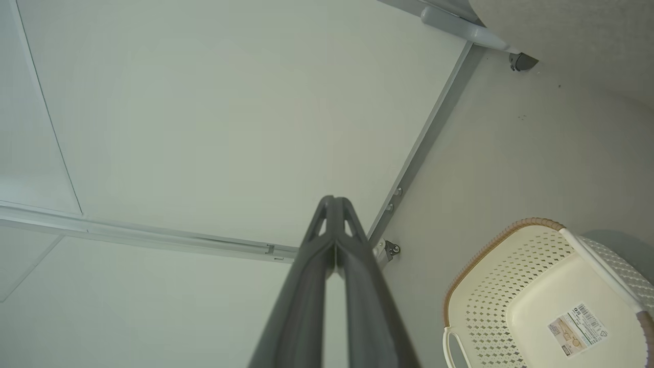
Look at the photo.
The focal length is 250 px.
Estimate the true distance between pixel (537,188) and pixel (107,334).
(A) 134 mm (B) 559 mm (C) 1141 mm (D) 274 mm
C
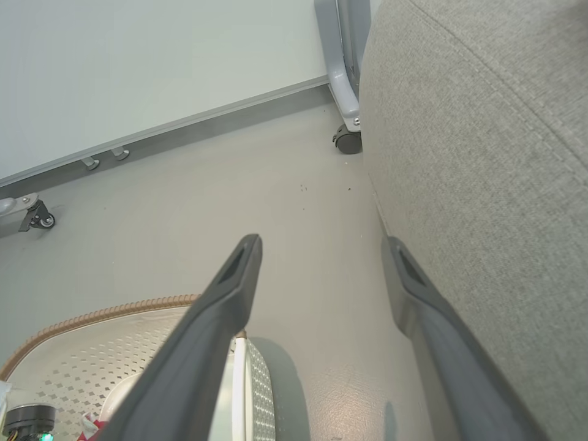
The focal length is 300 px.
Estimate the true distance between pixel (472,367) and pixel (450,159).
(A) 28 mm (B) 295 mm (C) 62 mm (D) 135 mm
D
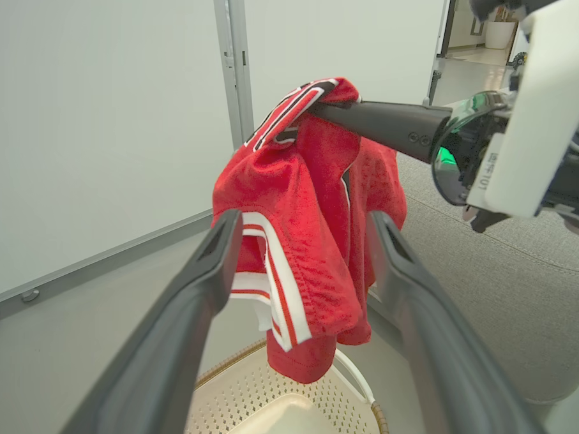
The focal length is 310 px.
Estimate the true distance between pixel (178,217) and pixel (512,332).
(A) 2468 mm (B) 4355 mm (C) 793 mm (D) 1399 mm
C
